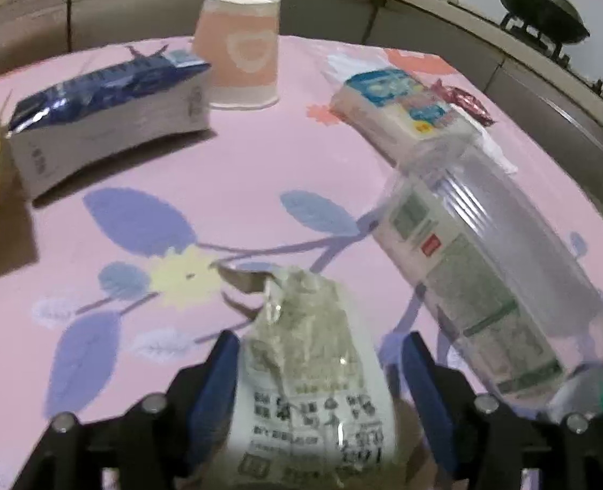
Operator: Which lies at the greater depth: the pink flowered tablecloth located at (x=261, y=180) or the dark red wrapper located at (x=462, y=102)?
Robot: My answer is the dark red wrapper.
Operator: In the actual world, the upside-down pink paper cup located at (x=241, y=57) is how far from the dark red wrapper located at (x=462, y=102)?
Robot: Approximately 8.9 inches.
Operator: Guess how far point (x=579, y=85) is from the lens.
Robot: It's 16.9 inches away.
